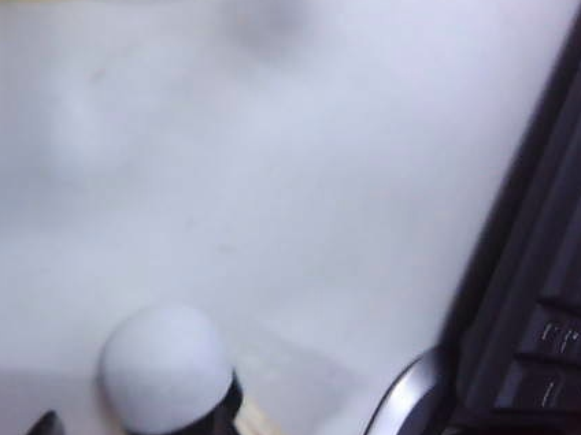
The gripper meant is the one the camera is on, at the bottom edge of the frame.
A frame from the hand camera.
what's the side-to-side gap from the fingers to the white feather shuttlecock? 0.001 m right to line up with the white feather shuttlecock.
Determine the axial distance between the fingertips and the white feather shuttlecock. 0.033 m.
